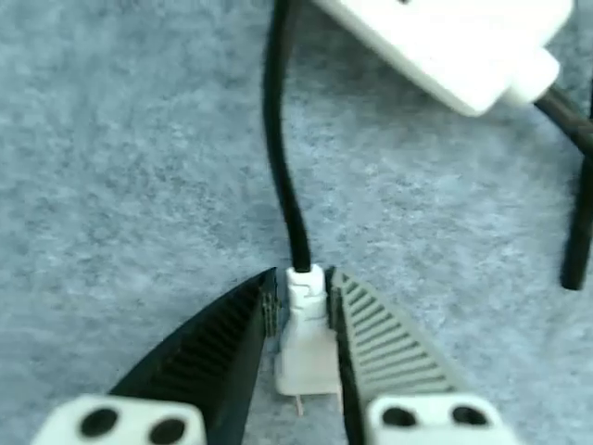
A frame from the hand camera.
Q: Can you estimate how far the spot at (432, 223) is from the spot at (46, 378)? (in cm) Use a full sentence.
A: Taking depth into account, the spot at (46, 378) and the spot at (432, 223) are 10.4 centimetres apart.
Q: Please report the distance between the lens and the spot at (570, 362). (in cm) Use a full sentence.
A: Looking through the camera, the spot at (570, 362) is about 11.3 centimetres away.
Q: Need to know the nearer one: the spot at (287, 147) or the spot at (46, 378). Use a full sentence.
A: Depth-wise, of the spot at (287, 147) and the spot at (46, 378), the nearer is the spot at (287, 147).
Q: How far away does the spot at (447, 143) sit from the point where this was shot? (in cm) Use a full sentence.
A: Relative to the camera, the spot at (447, 143) sits at a depth of 8.2 centimetres.
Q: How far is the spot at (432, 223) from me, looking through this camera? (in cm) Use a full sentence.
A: Relative to the camera, the spot at (432, 223) sits at a depth of 9.0 centimetres.
